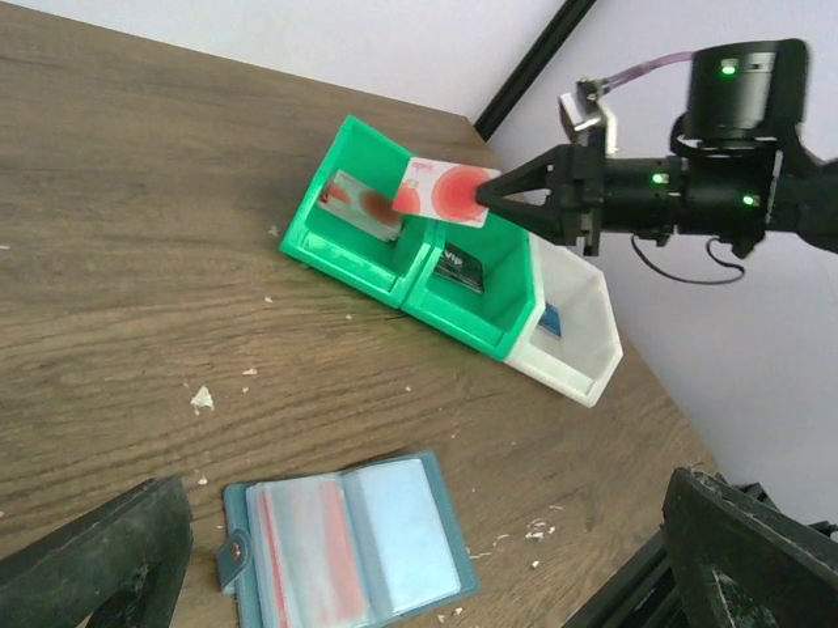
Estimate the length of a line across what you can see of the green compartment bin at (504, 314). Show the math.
Actual size ≈ 12.0 cm
Edge pixels: (429, 254), (535, 307)
Size in the image = √((535 - 429)² + (307 - 254)²) = 119 px
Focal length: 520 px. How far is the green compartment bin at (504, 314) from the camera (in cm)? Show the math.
Depth = focal length × actual size / size in the image = 520 × 12.0 / 119 = 52.4 cm
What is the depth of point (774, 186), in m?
0.325
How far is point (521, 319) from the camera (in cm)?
50.8
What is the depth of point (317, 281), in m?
0.481
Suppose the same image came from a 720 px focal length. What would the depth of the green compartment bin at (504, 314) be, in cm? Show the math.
Depth = focal length × actual size / size in the image = 720 × 12.0 / 119 = 72.6 cm
